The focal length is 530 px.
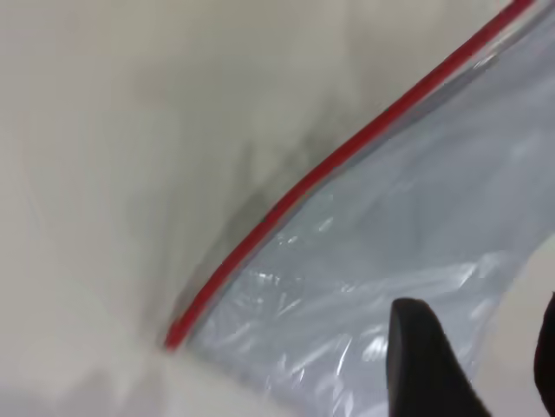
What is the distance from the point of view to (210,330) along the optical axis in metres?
0.339

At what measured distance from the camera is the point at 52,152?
32.0 cm

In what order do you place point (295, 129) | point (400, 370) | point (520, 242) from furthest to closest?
1. point (520, 242)
2. point (295, 129)
3. point (400, 370)

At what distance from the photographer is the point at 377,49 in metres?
0.462

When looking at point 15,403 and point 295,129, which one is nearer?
point 15,403

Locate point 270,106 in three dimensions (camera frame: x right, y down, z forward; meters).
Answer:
(-0.009, -0.081, 0.397)

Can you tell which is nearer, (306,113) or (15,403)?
(15,403)

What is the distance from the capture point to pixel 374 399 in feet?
1.243

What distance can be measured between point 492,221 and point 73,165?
33.3 centimetres

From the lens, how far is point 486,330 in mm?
438

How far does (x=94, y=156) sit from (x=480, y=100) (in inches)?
12.15

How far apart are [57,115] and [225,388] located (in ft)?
0.647

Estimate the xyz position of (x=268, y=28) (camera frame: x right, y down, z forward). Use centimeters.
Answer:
(-1.2, -14.4, 41.3)

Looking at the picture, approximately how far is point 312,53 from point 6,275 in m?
0.275

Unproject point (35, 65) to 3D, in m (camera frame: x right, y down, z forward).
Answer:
(-0.151, -0.091, 0.326)

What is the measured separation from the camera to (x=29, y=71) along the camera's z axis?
324 mm

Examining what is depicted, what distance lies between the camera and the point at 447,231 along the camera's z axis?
1.423 feet

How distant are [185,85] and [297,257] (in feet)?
0.470

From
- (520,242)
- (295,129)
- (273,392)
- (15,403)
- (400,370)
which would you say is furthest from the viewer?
(520,242)

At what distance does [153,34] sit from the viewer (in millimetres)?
366

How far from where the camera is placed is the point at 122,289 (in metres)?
0.320

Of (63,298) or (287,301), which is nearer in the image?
(63,298)

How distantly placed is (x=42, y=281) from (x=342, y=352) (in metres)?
0.202
